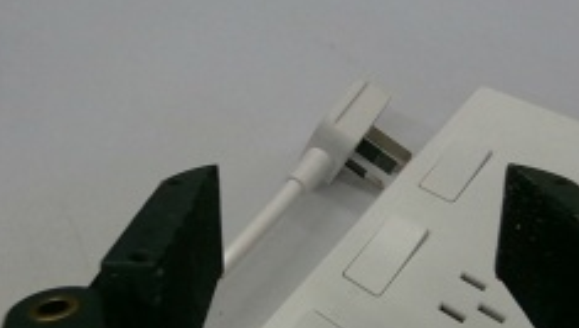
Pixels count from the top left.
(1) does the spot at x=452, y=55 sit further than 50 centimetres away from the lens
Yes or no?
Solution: No.
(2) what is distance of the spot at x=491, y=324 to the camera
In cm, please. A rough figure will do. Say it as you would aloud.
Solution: Fifteen centimetres.
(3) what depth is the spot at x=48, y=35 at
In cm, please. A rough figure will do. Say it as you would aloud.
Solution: Thirty-three centimetres.
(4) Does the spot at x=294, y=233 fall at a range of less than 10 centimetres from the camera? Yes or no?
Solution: No.
